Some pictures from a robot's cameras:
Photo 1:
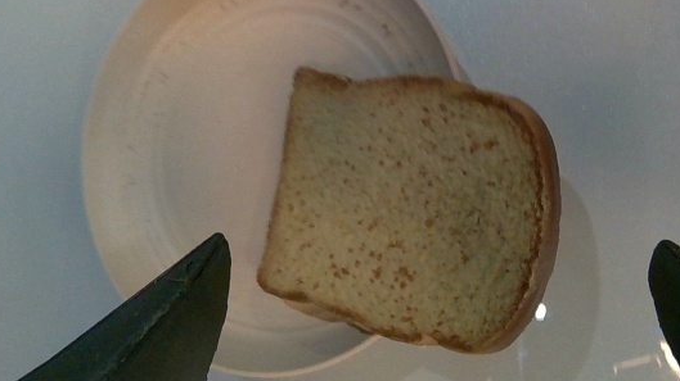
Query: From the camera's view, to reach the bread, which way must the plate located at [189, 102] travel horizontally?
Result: right
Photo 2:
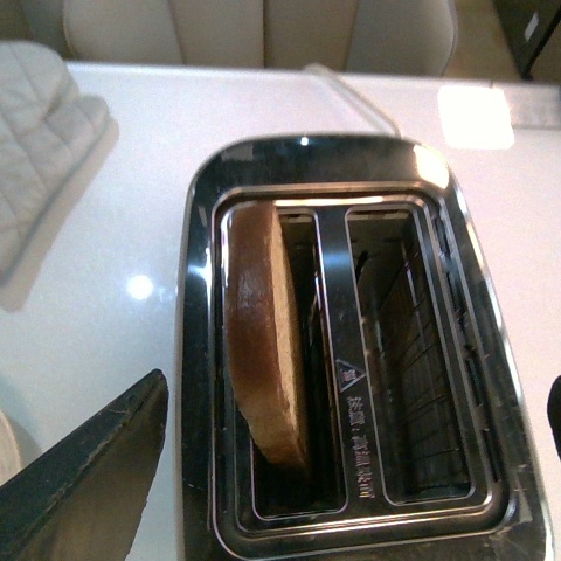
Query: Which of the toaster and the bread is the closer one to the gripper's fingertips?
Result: bread
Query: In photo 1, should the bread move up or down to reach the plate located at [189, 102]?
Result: up
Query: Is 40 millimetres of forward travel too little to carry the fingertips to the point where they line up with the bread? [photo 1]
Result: Yes
